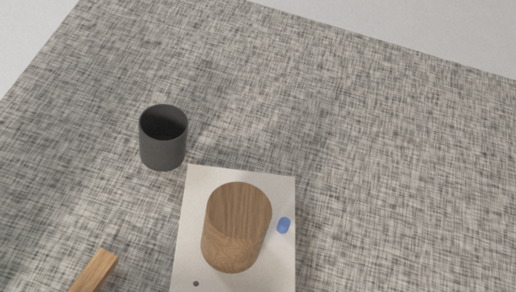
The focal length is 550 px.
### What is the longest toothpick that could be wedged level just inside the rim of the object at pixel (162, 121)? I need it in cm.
3.6

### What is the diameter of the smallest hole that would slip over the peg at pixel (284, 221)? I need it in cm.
0.9

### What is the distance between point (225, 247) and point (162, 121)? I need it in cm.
14.5

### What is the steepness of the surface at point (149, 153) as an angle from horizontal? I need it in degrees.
89

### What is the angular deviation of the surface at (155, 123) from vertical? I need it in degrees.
1

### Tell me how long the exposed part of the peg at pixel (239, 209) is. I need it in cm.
5.1

